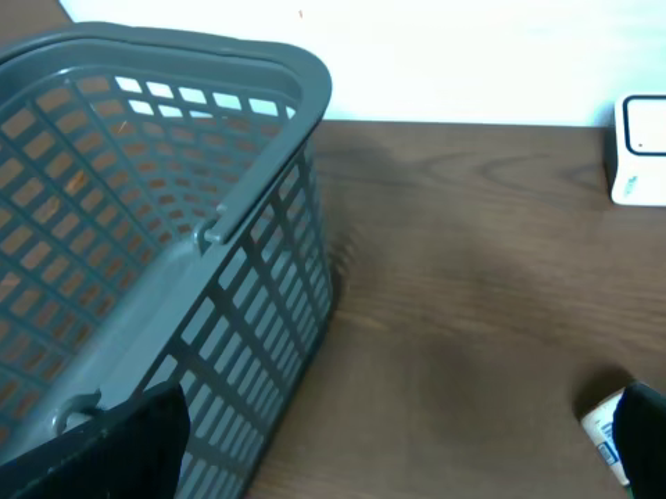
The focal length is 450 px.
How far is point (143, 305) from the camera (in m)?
0.516
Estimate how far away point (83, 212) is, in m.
0.434
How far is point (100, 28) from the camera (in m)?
0.362
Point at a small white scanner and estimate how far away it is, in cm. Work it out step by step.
Pixel: (651, 147)
Endpoints: (652, 94), (652, 205)
Apparent span = 205 - 94 = 111 px
True span ≈ 13.3 cm
Depth = focal length · true span / apparent span = 450 · 13.3 / 111 = 53.9 cm
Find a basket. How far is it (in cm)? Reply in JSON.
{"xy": [139, 269], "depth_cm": 52.2}
